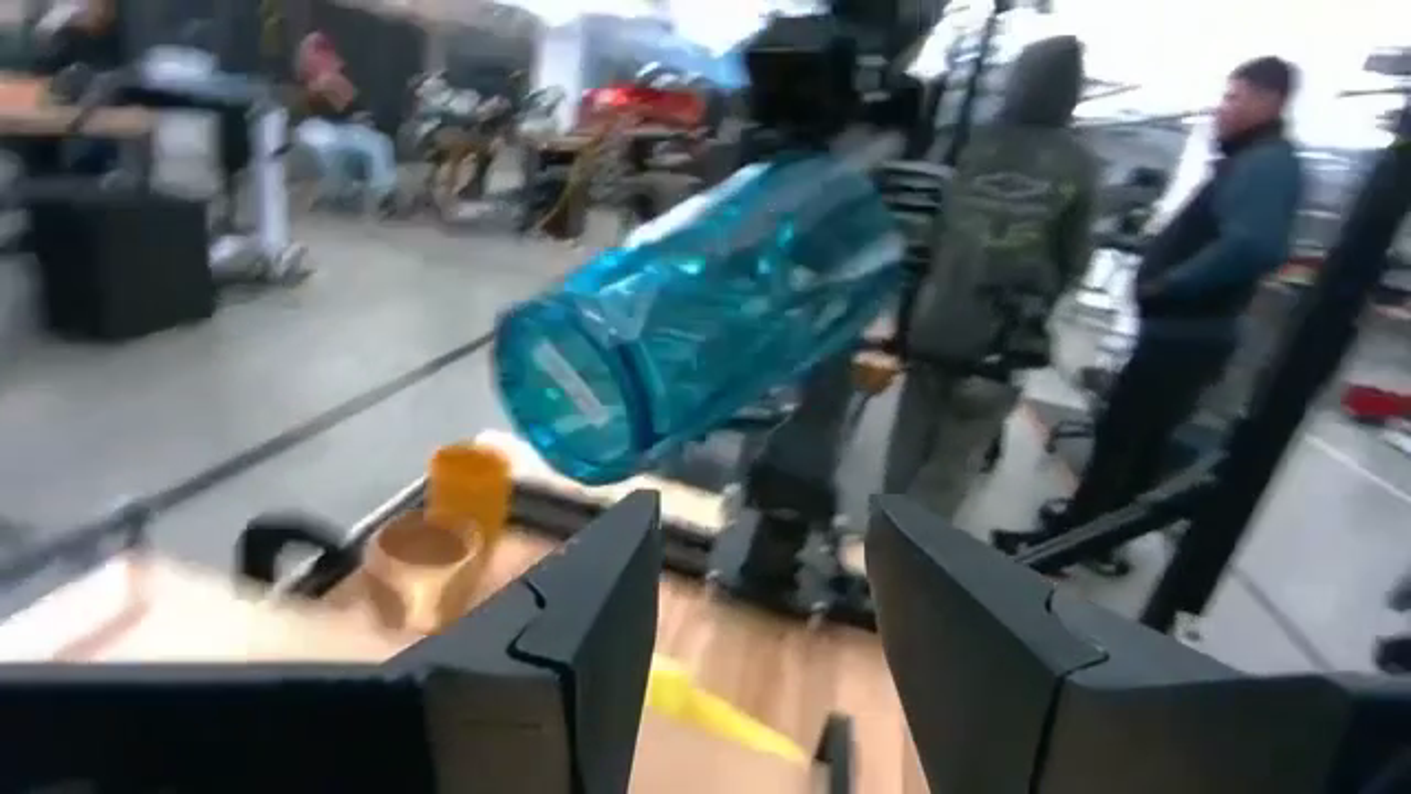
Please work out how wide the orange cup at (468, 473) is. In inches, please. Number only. 3.0
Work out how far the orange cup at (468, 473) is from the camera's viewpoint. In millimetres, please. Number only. 689
